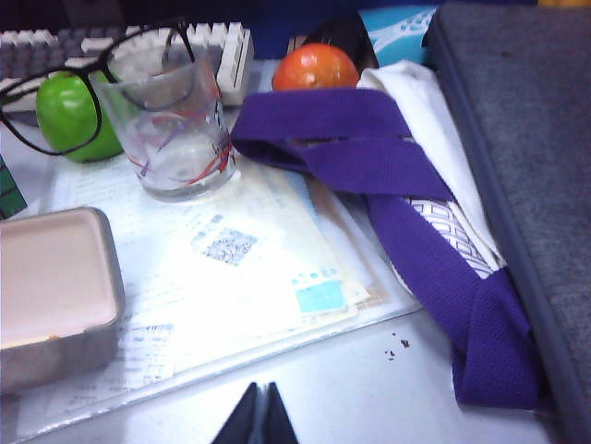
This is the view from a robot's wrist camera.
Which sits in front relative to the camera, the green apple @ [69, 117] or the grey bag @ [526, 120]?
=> the grey bag
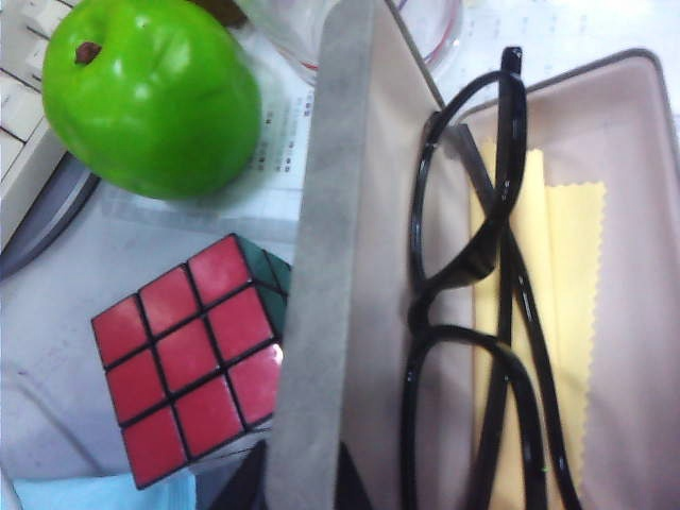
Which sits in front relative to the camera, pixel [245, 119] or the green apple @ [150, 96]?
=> the green apple @ [150, 96]
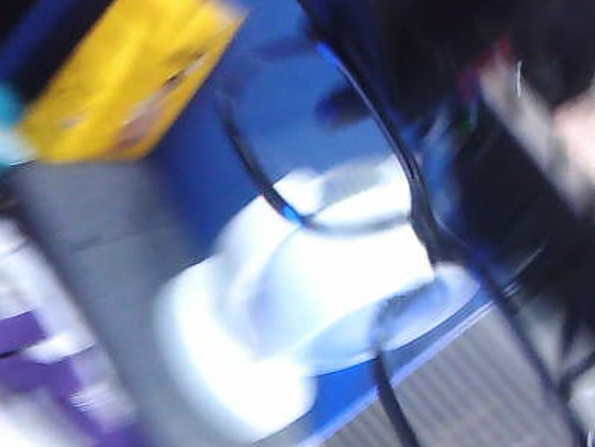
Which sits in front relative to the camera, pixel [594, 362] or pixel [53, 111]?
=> pixel [594, 362]
